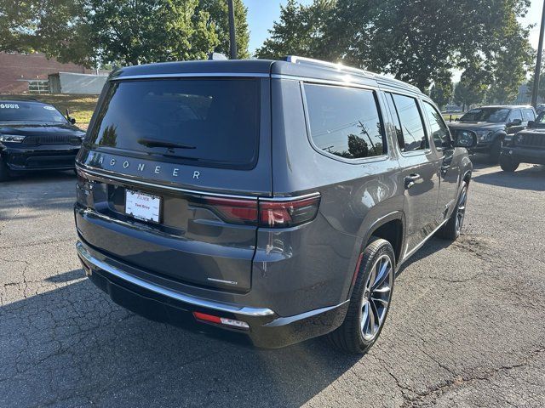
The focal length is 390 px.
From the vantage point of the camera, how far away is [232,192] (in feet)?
6.31

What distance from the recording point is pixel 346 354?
2.73 meters

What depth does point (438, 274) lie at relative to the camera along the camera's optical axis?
4.14 metres

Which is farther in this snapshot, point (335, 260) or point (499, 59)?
point (499, 59)

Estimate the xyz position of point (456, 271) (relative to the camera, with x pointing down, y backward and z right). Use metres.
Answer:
(0.74, -4.23, 2.01)

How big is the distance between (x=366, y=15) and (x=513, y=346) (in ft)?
67.3

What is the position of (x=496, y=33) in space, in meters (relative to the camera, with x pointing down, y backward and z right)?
(-8.19, -18.52, 10.77)

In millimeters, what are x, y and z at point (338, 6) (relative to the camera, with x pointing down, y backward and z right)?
(-10774, -21000, 3591)

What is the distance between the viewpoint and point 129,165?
2326 millimetres

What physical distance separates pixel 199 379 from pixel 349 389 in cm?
95

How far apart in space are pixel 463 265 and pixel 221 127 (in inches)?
140

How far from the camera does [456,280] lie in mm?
4016

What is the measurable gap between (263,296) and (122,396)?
3.76ft

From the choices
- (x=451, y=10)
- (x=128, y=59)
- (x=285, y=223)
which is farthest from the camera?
(x=128, y=59)

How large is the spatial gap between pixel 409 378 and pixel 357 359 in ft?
1.18

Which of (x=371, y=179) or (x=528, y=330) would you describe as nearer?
(x=371, y=179)

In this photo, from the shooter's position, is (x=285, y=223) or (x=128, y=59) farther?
(x=128, y=59)

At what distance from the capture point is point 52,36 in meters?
24.0

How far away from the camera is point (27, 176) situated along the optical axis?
890cm

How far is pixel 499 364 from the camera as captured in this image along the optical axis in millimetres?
2691

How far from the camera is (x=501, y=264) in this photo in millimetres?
4426

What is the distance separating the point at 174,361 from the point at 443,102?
67.9m

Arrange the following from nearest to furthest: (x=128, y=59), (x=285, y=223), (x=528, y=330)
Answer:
(x=285, y=223), (x=528, y=330), (x=128, y=59)
